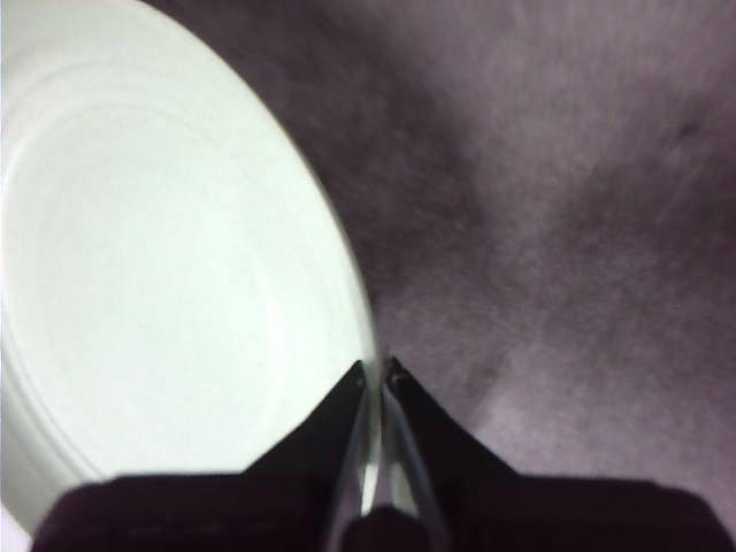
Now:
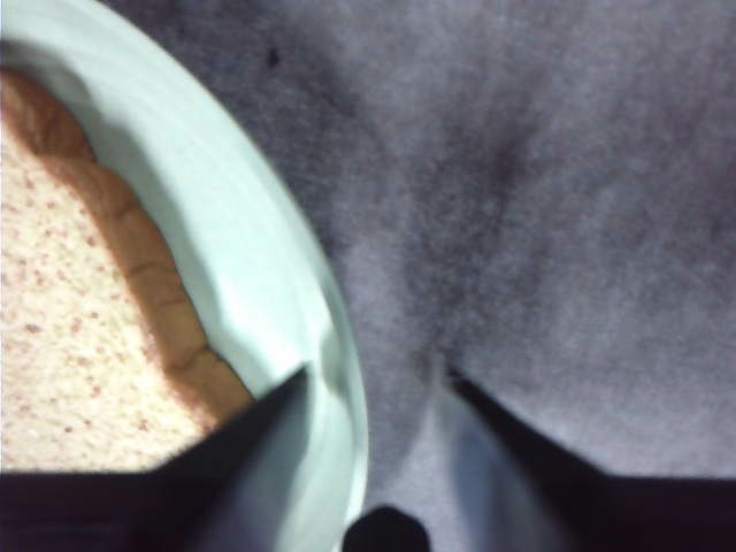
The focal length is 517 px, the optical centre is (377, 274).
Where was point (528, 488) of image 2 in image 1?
on the gripper
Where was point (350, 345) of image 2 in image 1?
moved
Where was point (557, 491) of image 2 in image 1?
on the gripper
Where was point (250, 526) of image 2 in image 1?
on the gripper
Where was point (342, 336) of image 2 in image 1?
moved
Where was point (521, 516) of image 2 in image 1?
on the gripper
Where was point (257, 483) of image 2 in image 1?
on the gripper
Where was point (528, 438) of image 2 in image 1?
on the gripper
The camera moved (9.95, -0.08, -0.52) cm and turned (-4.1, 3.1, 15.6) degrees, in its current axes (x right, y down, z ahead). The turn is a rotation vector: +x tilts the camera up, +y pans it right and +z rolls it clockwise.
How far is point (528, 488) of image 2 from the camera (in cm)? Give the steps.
In image 1: it moves with the camera, so can't triangulate
Depth ≈ 7.6 cm
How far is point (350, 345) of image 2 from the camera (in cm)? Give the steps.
In image 1: it moved, so can't triangulate
Depth ≈ 12.5 cm
